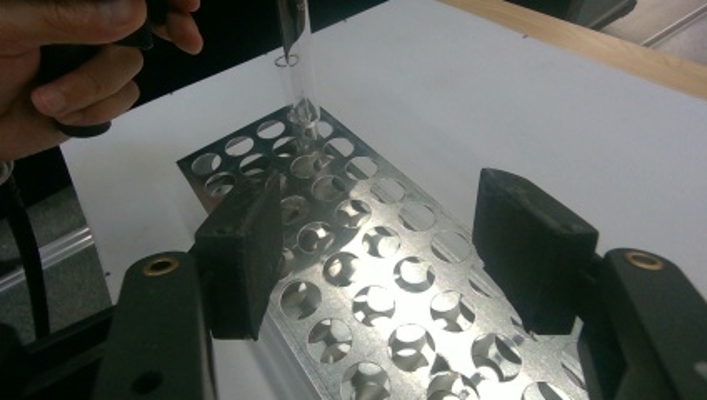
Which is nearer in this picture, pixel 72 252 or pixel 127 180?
pixel 127 180

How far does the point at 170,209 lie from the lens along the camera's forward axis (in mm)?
300

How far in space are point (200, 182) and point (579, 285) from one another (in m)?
0.199

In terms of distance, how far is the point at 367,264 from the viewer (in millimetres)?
169

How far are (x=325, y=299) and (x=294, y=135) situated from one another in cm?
11.6

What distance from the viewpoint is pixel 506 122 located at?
33.3 cm

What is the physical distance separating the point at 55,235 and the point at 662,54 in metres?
1.550

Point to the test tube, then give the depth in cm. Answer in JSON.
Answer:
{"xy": [297, 69], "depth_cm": 20.0}

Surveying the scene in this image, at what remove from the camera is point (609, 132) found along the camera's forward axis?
31.2cm

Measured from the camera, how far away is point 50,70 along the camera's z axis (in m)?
0.170

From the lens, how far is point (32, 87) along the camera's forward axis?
0.172 metres

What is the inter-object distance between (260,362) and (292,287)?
8.1 centimetres

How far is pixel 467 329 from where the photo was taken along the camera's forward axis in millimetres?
146

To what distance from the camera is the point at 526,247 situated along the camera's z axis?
78 mm

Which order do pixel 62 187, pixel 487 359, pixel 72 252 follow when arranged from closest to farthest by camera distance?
1. pixel 487 359
2. pixel 72 252
3. pixel 62 187

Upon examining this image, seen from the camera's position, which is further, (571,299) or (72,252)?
(72,252)

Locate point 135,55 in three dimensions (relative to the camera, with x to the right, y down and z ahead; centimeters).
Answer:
(-10.8, -7.3, 18.0)

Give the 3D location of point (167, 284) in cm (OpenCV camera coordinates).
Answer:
(-3.4, 1.5, 6.6)
